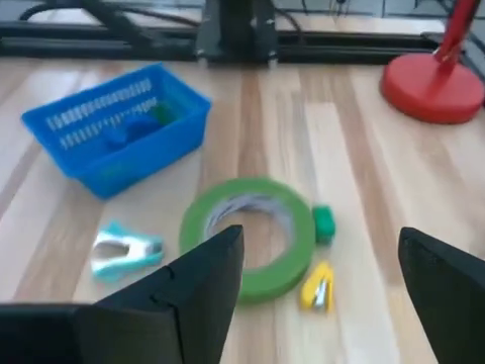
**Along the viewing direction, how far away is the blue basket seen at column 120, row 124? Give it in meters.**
0.391 m

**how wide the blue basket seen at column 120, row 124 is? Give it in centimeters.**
15.4 cm

